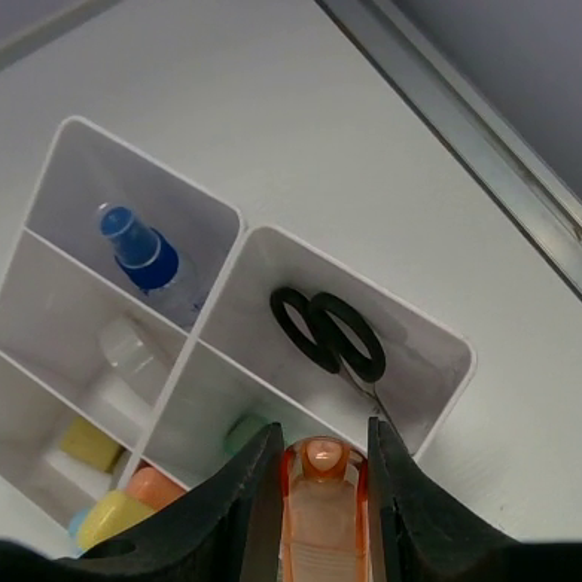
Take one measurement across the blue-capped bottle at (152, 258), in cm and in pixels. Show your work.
Actual span ~ 2.2 cm
Endpoints: (133, 281), (168, 242)
Span in pixels = sqrt((168 - 133)**2 + (281 - 242)**2) = 52 px
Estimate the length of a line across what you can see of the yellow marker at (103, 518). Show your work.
Actual span ~ 2.2 cm
Endpoints: (77, 534), (136, 500)
Span in pixels = sqrt((136 - 77)**2 + (534 - 500)**2) = 68 px
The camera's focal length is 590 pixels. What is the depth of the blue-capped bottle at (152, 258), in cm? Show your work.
Depth = focal length * actual span / span in pixels = 590 * 2.2 / 52 = 25.0 cm
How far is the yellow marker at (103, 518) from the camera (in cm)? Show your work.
Depth = focal length * actual span / span in pixels = 590 * 2.2 / 68 = 19.1 cm
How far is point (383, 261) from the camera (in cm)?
35.5
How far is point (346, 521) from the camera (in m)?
0.15
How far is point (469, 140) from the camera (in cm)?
38.5
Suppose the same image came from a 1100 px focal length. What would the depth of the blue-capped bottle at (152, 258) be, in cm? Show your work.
Depth = focal length * actual span / span in pixels = 1100 * 2.2 / 52 = 46.5 cm
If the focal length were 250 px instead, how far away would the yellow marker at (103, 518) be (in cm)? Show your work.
Depth = focal length * actual span / span in pixels = 250 * 2.2 / 68 = 8.1 cm
